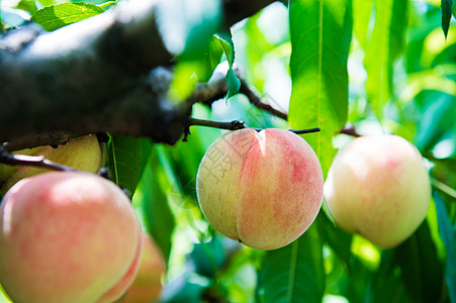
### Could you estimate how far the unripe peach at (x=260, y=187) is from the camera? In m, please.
0.378 m

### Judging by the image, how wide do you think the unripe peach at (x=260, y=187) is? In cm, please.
6.5 cm

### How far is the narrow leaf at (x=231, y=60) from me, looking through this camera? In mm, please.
372 mm

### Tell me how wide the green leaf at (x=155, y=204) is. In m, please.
0.026 m

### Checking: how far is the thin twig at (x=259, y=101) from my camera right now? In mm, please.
493 mm

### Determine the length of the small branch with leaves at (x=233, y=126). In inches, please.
2.9 in

